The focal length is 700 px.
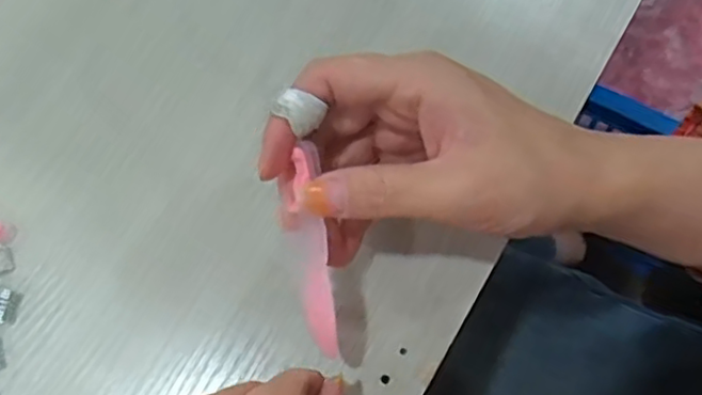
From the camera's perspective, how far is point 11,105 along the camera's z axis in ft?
1.089

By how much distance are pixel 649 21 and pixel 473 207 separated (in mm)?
675

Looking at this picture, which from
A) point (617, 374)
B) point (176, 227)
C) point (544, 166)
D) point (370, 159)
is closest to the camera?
point (544, 166)

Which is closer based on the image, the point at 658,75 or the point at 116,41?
the point at 116,41

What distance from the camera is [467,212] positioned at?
239 mm

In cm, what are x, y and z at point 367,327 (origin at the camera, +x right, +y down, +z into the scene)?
(0.7, 5.4, 29.0)

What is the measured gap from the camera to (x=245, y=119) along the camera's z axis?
32.7cm

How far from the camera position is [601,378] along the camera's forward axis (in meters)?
0.386

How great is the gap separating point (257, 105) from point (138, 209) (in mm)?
73

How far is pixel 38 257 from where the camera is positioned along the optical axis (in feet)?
1.009

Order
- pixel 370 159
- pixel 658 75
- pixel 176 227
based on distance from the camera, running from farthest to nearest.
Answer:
pixel 658 75 > pixel 176 227 > pixel 370 159

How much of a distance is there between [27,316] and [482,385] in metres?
0.237

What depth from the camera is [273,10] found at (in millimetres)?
348

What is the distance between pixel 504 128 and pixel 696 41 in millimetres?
669

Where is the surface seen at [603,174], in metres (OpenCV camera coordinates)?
(0.091, -0.008, 0.253)

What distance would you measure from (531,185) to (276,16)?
17.0 centimetres

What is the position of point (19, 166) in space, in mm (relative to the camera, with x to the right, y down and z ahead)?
(-154, -15, 322)

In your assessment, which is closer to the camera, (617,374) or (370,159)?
(370,159)

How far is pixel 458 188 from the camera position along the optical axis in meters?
0.238

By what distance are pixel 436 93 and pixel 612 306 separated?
0.248 metres

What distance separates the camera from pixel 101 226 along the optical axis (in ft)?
1.028

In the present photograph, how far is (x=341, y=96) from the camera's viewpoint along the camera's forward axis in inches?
9.89

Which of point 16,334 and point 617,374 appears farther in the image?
point 617,374
